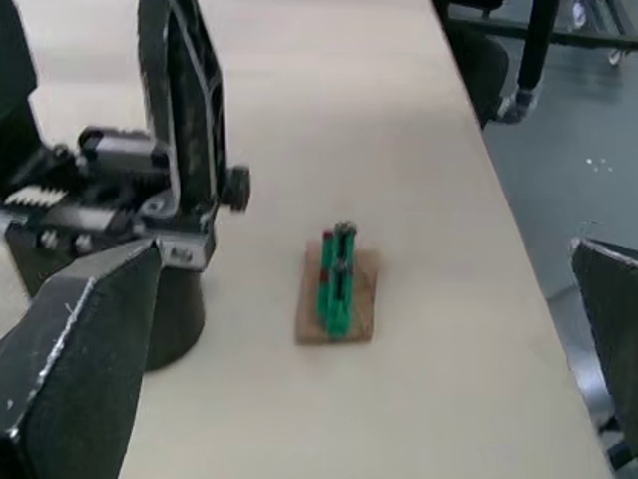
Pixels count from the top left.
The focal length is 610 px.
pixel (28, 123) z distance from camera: 17.9 cm
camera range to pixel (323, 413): 19.8 cm
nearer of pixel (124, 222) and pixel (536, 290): pixel (124, 222)
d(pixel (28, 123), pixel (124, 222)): 4.6 cm
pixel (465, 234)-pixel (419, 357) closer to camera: pixel (419, 357)
